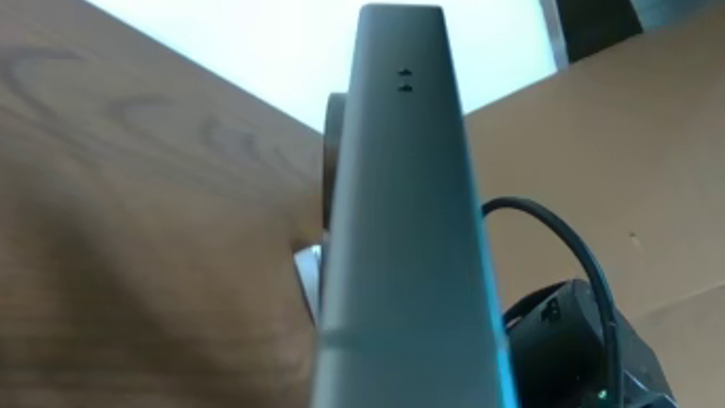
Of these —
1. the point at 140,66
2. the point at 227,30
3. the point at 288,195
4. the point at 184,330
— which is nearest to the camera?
the point at 184,330

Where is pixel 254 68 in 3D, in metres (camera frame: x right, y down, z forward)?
(-0.123, -0.155, 0.810)

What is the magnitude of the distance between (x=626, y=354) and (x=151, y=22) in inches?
21.63

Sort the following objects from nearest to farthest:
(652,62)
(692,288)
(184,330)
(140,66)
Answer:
(184,330)
(140,66)
(692,288)
(652,62)

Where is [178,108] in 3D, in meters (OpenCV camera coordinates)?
(-0.175, -0.090, 0.674)

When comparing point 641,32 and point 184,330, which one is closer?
point 184,330

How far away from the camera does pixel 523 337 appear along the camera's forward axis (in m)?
0.264

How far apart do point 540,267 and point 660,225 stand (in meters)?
0.195

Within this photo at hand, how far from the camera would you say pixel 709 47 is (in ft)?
3.411

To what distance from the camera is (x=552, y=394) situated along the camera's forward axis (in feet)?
0.828

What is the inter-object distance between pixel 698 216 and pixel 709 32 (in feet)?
0.942

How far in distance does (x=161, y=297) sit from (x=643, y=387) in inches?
14.63

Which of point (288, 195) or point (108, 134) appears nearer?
point (108, 134)

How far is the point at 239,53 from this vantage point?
770 mm

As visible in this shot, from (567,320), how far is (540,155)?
0.893 m

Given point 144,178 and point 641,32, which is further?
point 641,32

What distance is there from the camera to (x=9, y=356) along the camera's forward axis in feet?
1.236

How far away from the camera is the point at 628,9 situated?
1.119 m

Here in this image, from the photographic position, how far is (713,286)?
0.990 meters

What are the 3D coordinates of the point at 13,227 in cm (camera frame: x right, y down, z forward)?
(-20.7, 1.4, 41.9)

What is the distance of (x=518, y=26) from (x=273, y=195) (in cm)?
43.3

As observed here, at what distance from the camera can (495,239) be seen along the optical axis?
1121mm

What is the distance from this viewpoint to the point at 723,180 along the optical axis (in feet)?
3.293
